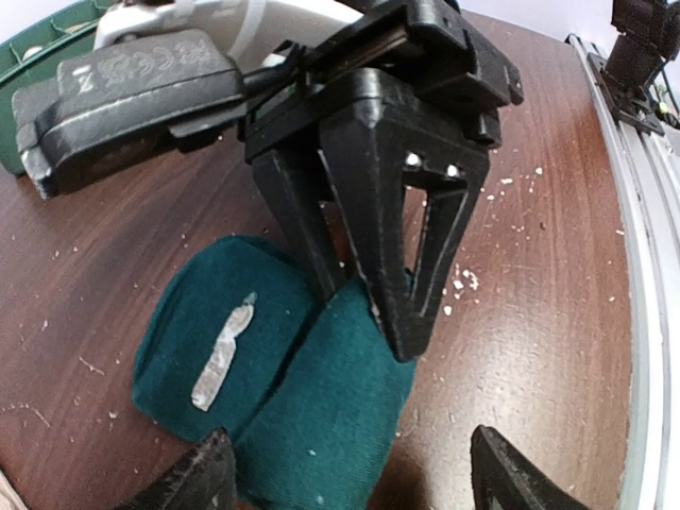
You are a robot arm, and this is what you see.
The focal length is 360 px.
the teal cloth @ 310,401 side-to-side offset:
0.011 m left
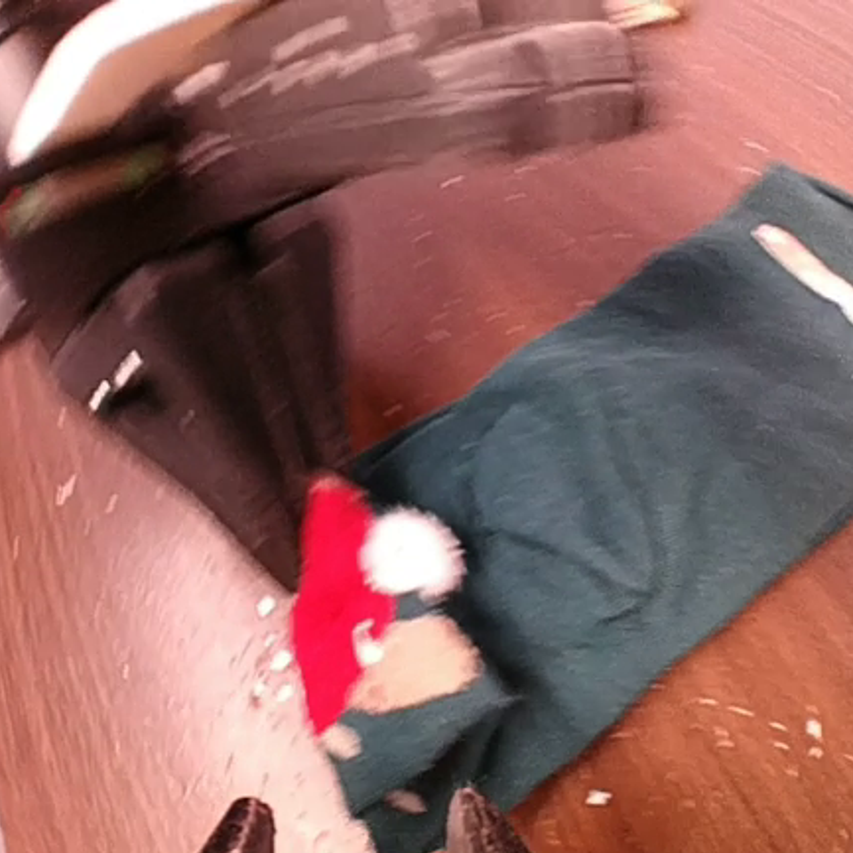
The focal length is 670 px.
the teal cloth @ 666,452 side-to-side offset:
0.069 m right
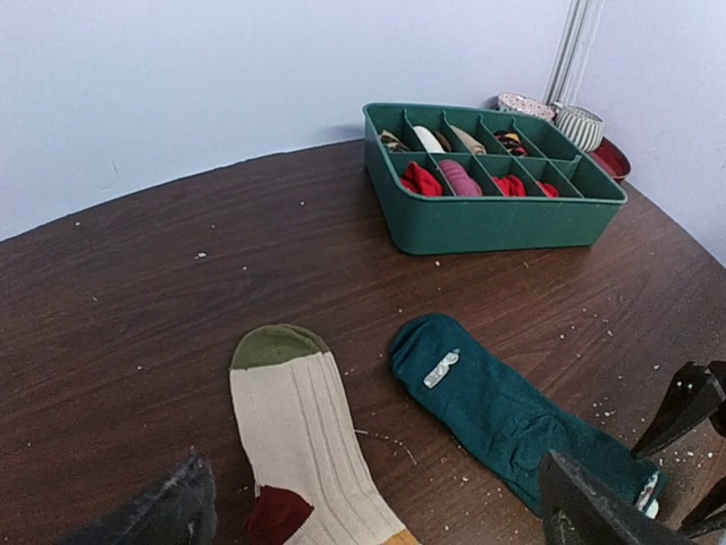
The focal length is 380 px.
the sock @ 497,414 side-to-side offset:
0.093 m right
